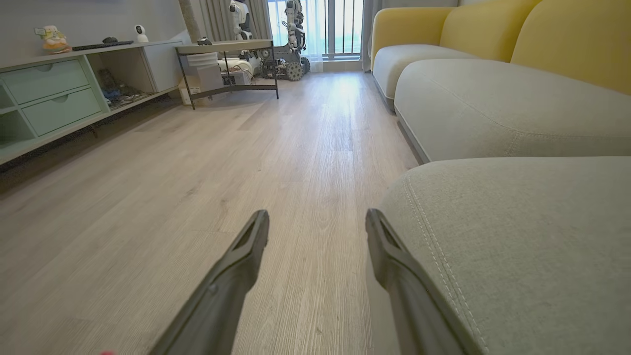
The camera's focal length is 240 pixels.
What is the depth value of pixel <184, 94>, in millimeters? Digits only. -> 2045
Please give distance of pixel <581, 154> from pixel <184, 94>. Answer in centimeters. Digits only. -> 235.5
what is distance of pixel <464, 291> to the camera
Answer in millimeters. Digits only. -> 199
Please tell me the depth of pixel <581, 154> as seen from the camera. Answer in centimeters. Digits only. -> 44.8
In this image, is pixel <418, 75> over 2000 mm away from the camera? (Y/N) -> N
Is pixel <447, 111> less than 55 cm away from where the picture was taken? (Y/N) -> N
